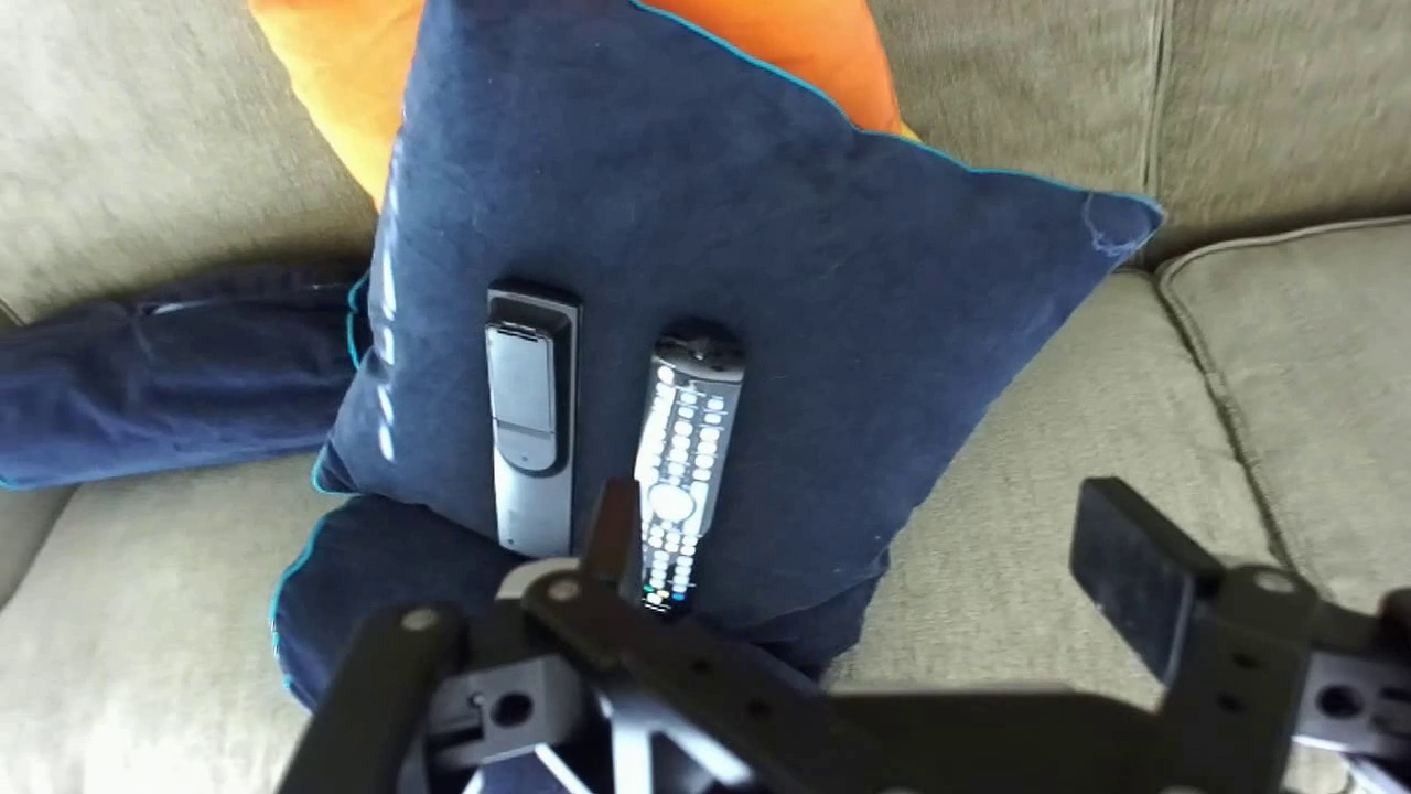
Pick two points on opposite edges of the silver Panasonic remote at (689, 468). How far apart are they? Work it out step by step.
True size ≈ 4.7 cm
Edge pixels: (636, 461), (720, 473)
Size in the image = √((720 - 636)² + (473 - 461)²) = 85 px
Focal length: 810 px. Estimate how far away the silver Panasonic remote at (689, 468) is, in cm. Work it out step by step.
Depth = focal length × true size / size in the image = 810 × 4.7 / 85 = 44.8 cm
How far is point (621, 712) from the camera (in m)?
0.09
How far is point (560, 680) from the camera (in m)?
0.11
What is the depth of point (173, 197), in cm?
72.2
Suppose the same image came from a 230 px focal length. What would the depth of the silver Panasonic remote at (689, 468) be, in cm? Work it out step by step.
Depth = focal length × true size / size in the image = 230 × 4.7 / 85 = 12.7 cm
